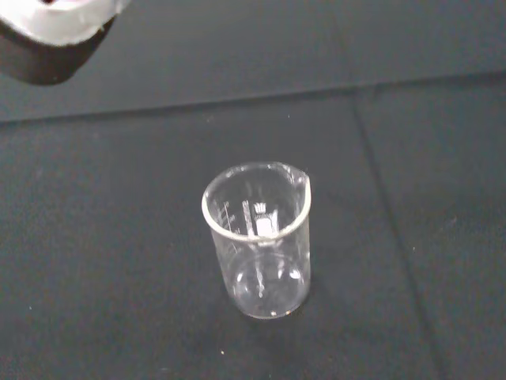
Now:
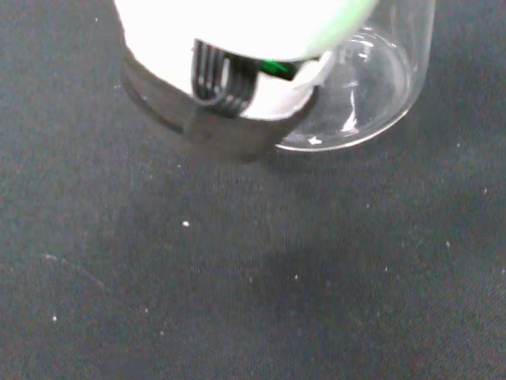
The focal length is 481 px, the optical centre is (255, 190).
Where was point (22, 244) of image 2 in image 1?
[152, 364]
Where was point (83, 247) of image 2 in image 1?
[179, 365]
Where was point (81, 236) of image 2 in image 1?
[177, 360]
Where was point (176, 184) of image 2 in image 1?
[217, 335]
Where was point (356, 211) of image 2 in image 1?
[295, 347]
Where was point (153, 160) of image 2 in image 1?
[206, 322]
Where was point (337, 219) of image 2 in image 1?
[287, 351]
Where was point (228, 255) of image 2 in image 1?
[242, 368]
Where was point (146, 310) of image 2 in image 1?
out of view
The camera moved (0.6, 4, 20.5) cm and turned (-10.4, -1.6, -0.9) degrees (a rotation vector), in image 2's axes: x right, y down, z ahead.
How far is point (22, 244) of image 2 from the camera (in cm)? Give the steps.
Same point in image 1: (152, 364)
Lens distortion: small
Without the rotation = (152, 364) rotated by (10.4, 1.6, 0.9) degrees = (169, 268)
Disparity in x = 169 - 22 = 147 px
Pixels from centre = 169 - 255 = -86 px
Depth = (focal length · move right - pixels from centre · move ahead) / disparity = (481 · 0.6 - (-86) · 20.5) / 147 = (288.6 - (-1763)) / 147 = 2051.6 / 147 = 14.0 cm
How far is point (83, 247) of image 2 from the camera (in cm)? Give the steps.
Same point in image 1: (179, 365)
Lens distortion: small
Without the rotation = (179, 365) rotated by (10.4, 1.6, 0.9) degrees = (194, 270)
Disparity in x = 194 - 83 = 111 px
Pixels from centre = 194 - 255 = -61 px
Depth = (focal length · move right - pixels from centre · move ahead) / disparity = (481 · 0.6 - (-61) · 20.5) / 111 = (288.6 - (-1250.5)) / 111 = 1539.1 / 111 = 13.9 cm
